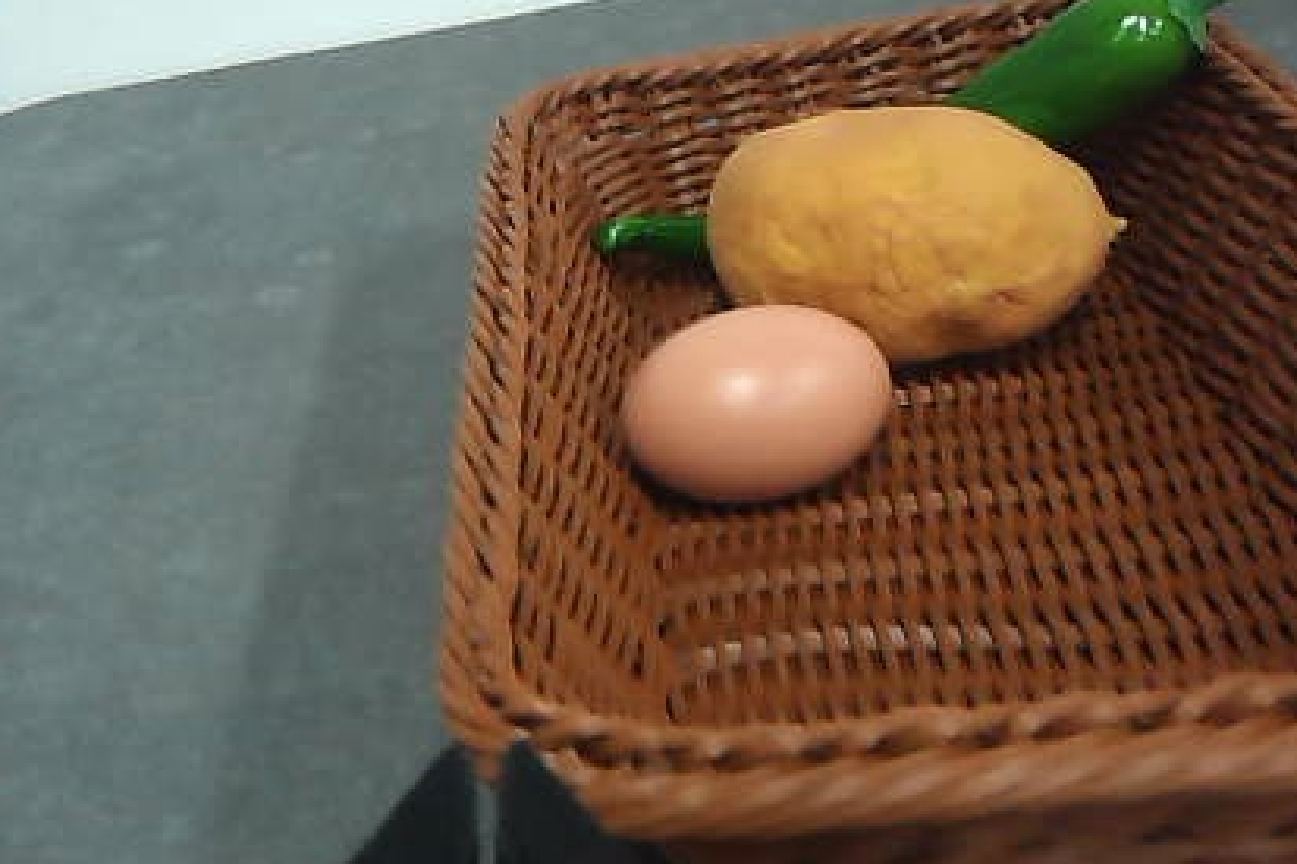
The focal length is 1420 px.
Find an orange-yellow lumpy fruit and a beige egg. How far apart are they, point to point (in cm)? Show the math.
Orange-yellow lumpy fruit: at (912, 234), depth ~ 32.3 cm
Beige egg: at (755, 400), depth ~ 30.2 cm
Difference in the image plane ~ 5.5 cm
Depth difference = 32.3 - 30.2 = 2.1 cm
Straight-line distance = sqrt(difference in the image plane**2 + depth difference**2) = sqrt(5.5**2 + 2.1**2) = 5.9 cm
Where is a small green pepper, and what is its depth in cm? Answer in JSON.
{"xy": [1085, 58], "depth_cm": 36.4}
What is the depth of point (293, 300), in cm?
48.5
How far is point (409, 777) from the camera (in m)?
0.289
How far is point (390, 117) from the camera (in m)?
0.622
